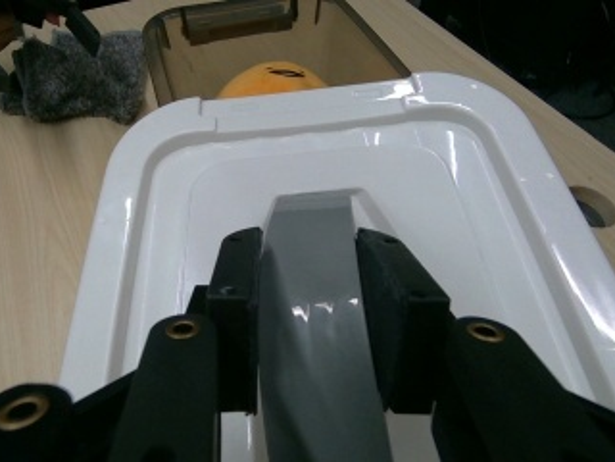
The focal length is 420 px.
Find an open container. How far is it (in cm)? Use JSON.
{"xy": [341, 37], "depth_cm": 34.1}
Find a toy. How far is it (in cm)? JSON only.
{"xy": [273, 79], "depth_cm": 31.0}
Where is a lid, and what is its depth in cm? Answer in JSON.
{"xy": [177, 193], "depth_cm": 17.2}
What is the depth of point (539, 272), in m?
0.13
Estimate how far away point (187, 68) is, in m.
0.36
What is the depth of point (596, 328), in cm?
10.5
